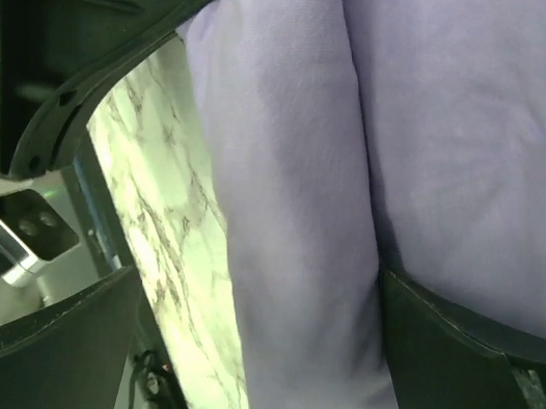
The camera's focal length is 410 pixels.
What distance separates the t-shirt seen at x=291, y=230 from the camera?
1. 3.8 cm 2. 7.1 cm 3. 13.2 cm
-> 3
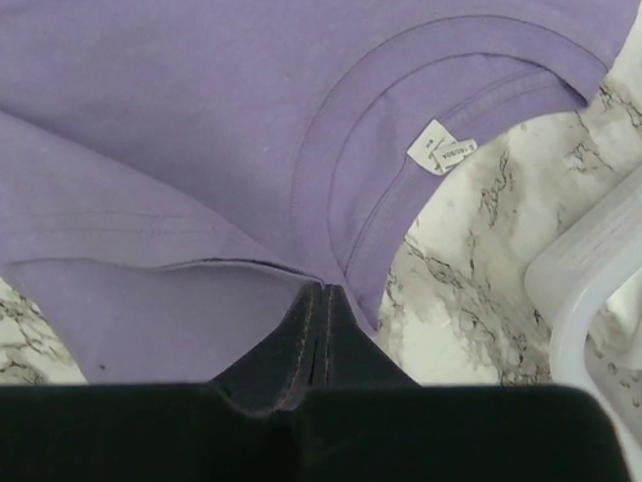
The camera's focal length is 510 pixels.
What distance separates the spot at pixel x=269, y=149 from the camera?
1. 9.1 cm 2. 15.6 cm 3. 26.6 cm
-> 3
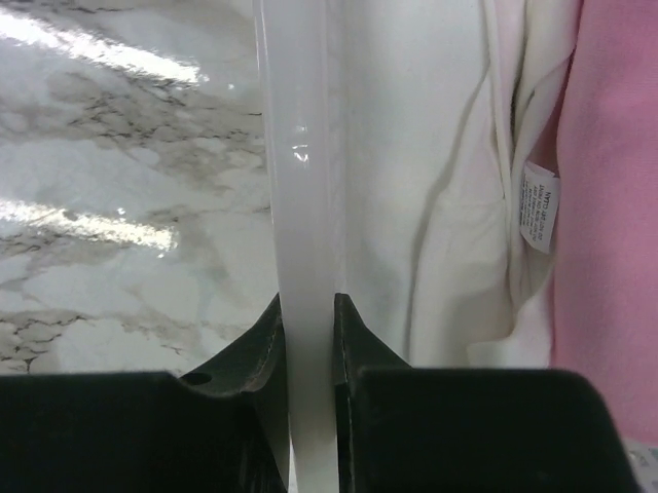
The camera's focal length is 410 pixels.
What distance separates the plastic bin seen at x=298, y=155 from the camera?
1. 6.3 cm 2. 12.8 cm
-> 2
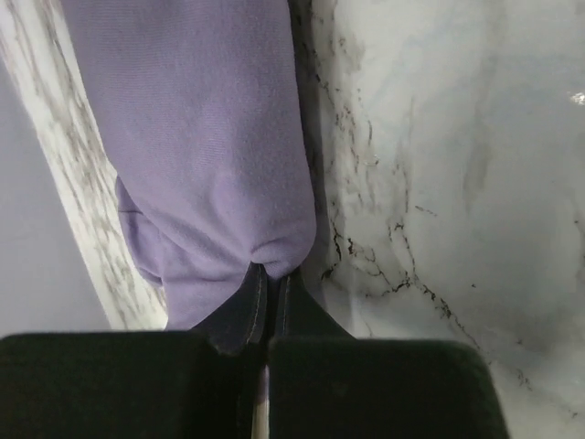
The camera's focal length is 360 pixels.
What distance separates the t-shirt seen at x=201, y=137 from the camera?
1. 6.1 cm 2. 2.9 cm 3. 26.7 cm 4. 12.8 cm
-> 4
